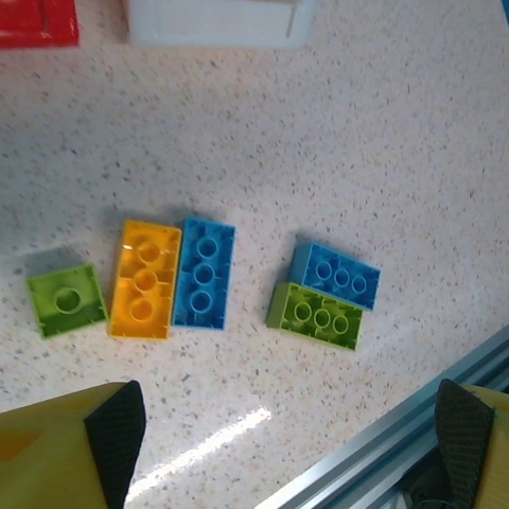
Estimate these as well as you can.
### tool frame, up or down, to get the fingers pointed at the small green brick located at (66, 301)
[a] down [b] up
[a] down

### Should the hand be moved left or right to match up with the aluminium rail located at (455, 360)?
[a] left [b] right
[b] right

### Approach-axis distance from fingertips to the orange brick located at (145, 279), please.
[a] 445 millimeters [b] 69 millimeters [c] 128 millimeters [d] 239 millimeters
[c] 128 millimeters

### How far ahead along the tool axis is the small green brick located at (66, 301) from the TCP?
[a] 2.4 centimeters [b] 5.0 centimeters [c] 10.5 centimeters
[c] 10.5 centimeters

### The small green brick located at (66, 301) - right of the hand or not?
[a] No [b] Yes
[a] No

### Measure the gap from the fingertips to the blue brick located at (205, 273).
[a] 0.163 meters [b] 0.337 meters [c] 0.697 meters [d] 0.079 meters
[a] 0.163 meters

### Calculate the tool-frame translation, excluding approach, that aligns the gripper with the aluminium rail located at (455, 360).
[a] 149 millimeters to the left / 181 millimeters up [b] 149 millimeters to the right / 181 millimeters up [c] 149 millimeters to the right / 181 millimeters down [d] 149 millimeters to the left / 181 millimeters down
[c] 149 millimeters to the right / 181 millimeters down

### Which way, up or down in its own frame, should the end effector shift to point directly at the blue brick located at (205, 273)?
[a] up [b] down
[b] down

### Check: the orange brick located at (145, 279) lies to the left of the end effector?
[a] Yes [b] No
[a] Yes

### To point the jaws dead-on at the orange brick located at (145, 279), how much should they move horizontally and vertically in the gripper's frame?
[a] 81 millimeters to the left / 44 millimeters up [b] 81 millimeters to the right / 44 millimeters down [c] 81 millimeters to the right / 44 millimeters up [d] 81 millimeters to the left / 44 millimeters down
[d] 81 millimeters to the left / 44 millimeters down

